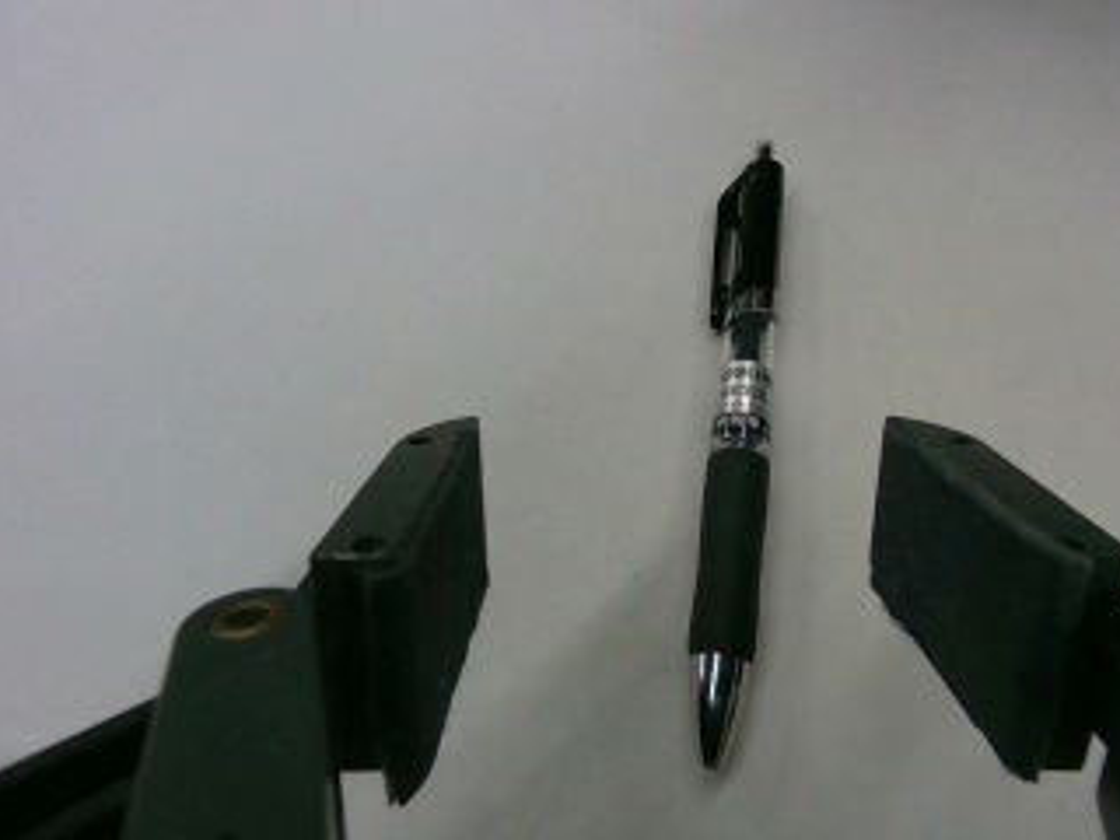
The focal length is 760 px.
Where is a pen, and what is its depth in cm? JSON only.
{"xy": [747, 239], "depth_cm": 17.5}
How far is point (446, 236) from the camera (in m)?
0.196
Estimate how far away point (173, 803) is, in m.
0.048
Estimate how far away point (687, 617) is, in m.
0.136
